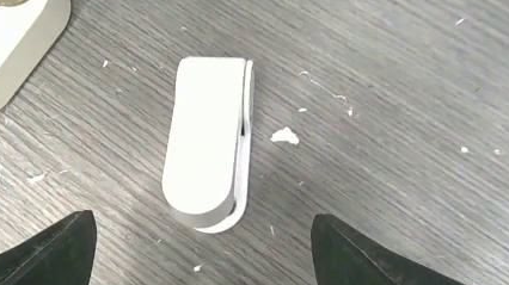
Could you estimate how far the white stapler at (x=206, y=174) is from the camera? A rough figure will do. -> 6 inches.
